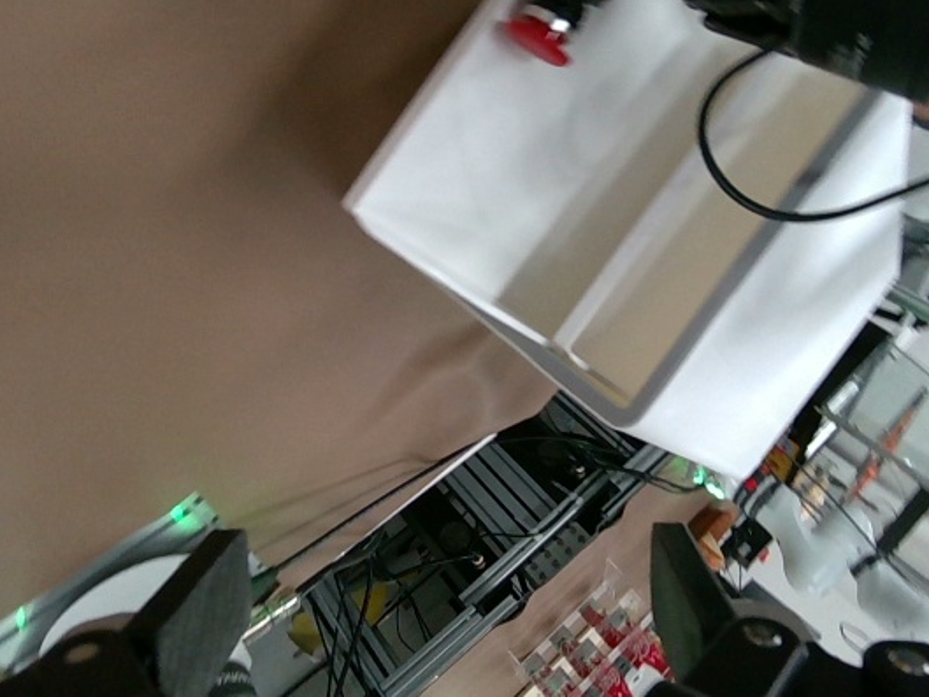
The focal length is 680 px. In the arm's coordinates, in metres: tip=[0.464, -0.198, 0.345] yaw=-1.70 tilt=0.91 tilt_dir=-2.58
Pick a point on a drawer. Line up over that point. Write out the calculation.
Drawer: at (510, 153)
Going straight down, the gripper lands at: (58, 66)
Error right in the image ≈ 0.189 m
Error up in the image ≈ -0.062 m
Image right, in the arm's axes = (cos(yaw), sin(yaw)) = (cos(-1.70), sin(-1.70)) = (-0.129, -0.992)
Image up, in the arm's axes = (-sin(yaw), cos(yaw)) = (0.992, -0.129)
Move = error right * image right + error up * image up = 0.189 * (-0.129, -0.992) + (-0.062) * (0.992, -0.129) = (-0.086, -0.179) m
Target = tip + move = (0.464, -0.198) + (-0.086, -0.179) = (0.378, -0.377) m
Length of the move = sqrt((-0.086)^2 + (-0.179)^2) = 0.199 m
Lined up before moving (within 0.02 m)? 0.199 >= 0.02, so no
